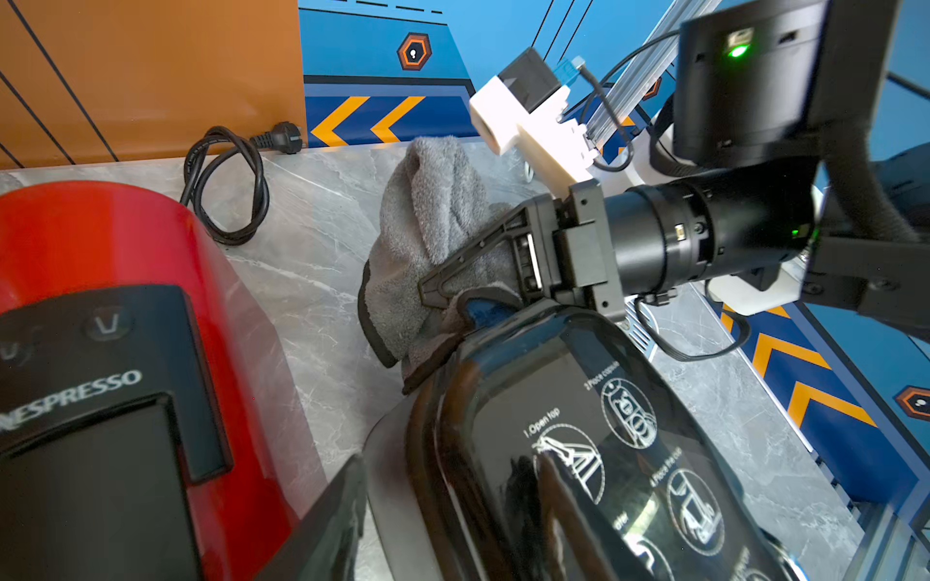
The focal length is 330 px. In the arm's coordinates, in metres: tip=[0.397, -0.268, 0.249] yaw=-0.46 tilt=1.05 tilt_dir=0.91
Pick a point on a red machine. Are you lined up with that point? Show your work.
Red machine: at (162, 477)
Going straight down, the gripper lands at: (455, 469)
Gap right in the image: about -0.083 m
Gap up in the image: about -0.001 m
Image right, in the arm's axes = (cos(yaw), sin(yaw)) = (cos(-0.46), sin(-0.46)) = (0.896, -0.444)
Image up, in the arm's axes = (-sin(yaw), cos(yaw)) = (0.444, 0.896)
Move = gap right * image right + gap up * image up = -0.083 * (0.896, -0.444) + (-0.001) * (0.444, 0.896) = (-0.075, 0.036) m
Target = tip + move = (0.397, -0.268) + (-0.075, 0.036) = (0.322, -0.232) m
Distance to move = sqrt((-0.075)^2 + 0.036^2) = 0.083 m
Lined up (within 0.02 m)? 0.083 >= 0.02, so no
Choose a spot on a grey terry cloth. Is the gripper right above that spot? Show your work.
Grey terry cloth: at (437, 210)
Going straight down, the gripper lands at: (455, 469)
Gap right in the image: about -0.001 m
Gap up in the image: about 0.123 m
Image right, in the arm's axes = (cos(yaw), sin(yaw)) = (cos(-0.46), sin(-0.46)) = (0.896, -0.444)
Image up, in the arm's axes = (-sin(yaw), cos(yaw)) = (0.444, 0.896)
Move = gap right * image right + gap up * image up = -0.001 * (0.896, -0.444) + 0.123 * (0.444, 0.896) = (0.054, 0.111) m
Target = tip + move = (0.397, -0.268) + (0.054, 0.111) = (0.451, -0.157) m
Distance to move = sqrt(0.054^2 + 0.111^2) = 0.123 m
Lined up (within 0.02 m)? 0.123 >= 0.02, so no
